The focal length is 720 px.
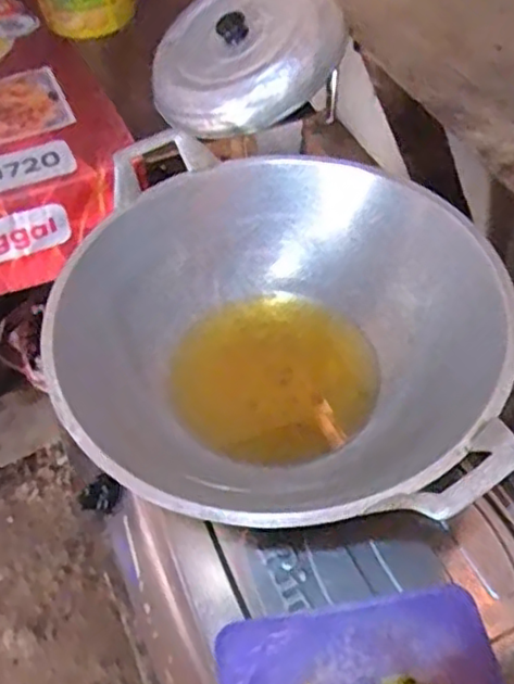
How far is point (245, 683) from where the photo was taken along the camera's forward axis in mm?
482

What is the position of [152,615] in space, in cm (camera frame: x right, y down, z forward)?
(-10.2, 26.4, 71.3)

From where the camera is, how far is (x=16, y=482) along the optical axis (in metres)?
1.448

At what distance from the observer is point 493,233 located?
54.97 inches

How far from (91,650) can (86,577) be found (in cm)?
12.1

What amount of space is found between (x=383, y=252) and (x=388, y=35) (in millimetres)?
271

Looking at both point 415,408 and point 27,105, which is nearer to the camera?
point 415,408

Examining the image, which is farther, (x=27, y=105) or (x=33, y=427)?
(x=33, y=427)

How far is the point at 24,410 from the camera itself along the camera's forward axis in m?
1.391

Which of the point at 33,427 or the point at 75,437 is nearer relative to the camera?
the point at 75,437

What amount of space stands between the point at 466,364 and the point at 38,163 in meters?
0.569

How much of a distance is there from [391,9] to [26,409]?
98.5 cm

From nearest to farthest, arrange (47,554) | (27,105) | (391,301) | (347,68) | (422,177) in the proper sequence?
(391,301)
(27,105)
(422,177)
(47,554)
(347,68)

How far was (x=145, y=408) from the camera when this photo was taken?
2.327 ft

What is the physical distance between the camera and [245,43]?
859 mm

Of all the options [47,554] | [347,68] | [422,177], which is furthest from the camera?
[347,68]

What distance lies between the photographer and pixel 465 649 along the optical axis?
0.511 m

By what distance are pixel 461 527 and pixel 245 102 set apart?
50.9cm

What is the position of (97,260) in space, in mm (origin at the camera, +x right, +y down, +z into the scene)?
(-170, -87, 748)

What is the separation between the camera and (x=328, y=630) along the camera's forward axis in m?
0.514

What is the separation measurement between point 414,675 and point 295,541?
0.200 meters

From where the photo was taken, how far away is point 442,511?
0.510 m

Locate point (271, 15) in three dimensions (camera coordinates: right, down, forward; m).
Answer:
(0.018, -0.402, 0.854)
